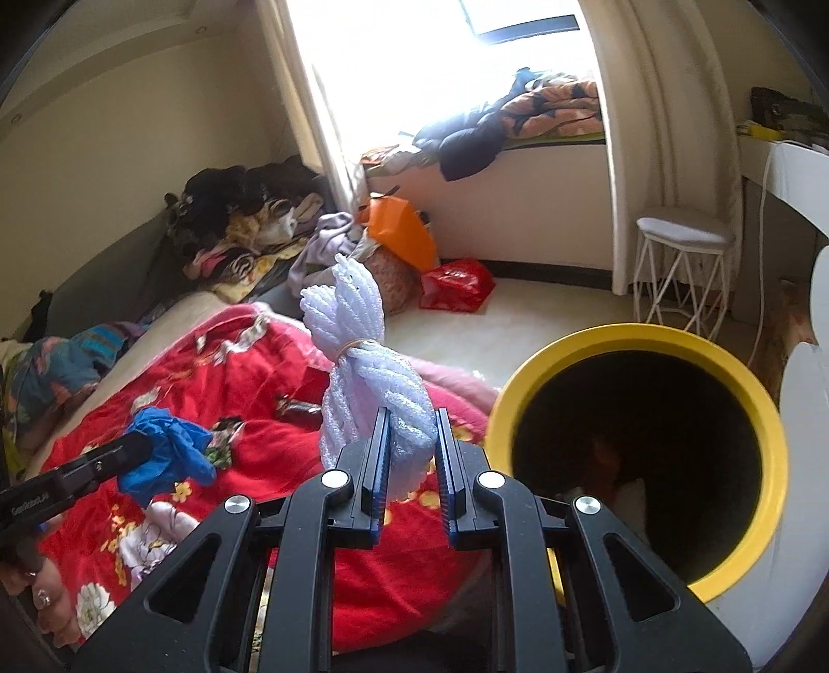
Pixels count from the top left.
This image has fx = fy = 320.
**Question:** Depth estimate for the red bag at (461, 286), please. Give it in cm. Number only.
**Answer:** 141.0

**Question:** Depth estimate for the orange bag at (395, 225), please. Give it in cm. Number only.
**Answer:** 141.7

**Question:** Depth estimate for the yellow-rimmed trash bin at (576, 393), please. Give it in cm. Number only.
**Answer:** 28.4

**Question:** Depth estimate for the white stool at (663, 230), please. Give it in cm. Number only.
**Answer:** 63.4

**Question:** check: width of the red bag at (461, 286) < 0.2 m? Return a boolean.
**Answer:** false

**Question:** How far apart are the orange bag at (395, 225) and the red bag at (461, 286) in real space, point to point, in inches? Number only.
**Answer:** 16.5

